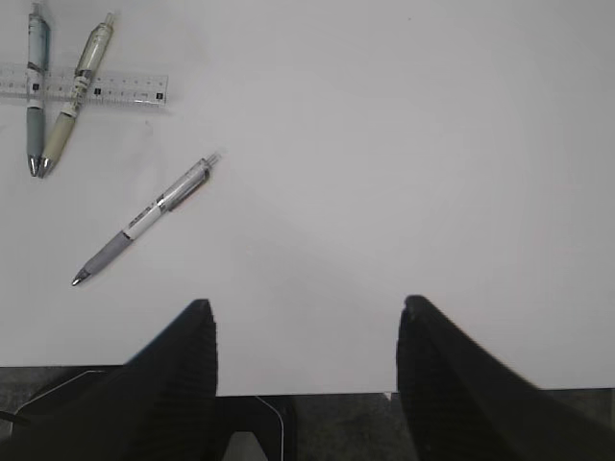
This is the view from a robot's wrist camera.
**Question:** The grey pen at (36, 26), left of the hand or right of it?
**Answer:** Left.

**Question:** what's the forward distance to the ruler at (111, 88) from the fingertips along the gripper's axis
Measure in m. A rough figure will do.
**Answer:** 0.30 metres.

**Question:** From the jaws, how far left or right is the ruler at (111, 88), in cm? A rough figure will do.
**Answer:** Left: 15 centimetres.

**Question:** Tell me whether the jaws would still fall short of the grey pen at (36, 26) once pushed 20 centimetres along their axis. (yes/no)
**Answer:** Yes.

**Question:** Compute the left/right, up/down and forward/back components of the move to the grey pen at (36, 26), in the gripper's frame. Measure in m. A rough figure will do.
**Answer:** Left: 0.21 metres; up: 0.05 metres; forward: 0.33 metres.

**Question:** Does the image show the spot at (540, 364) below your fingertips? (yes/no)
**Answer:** Yes.

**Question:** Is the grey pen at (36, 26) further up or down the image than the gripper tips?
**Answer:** Up.

